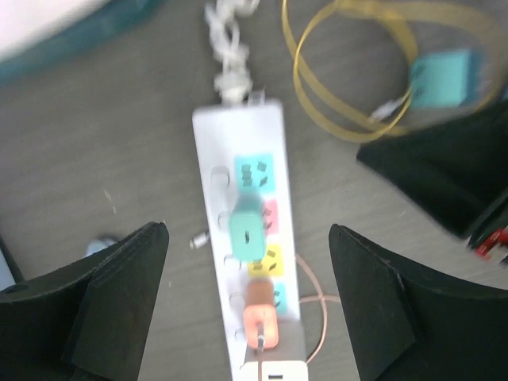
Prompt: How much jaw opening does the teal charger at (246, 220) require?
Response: 2.7 centimeters.

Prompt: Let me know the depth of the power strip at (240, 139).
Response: 27.4 centimeters.

